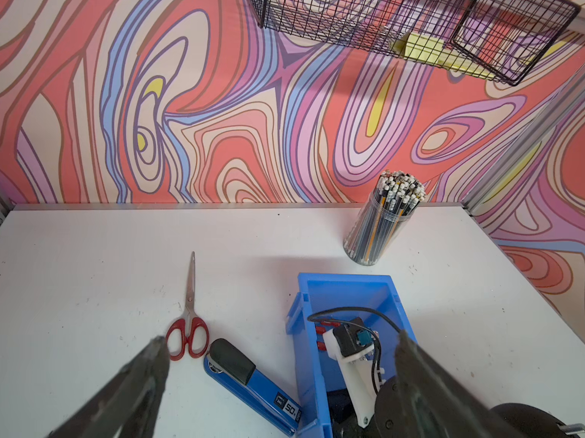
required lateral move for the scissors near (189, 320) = left
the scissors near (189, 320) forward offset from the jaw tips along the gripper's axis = 8.8 inches
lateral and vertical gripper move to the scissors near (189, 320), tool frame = left 5.6 inches and down 9.8 inches
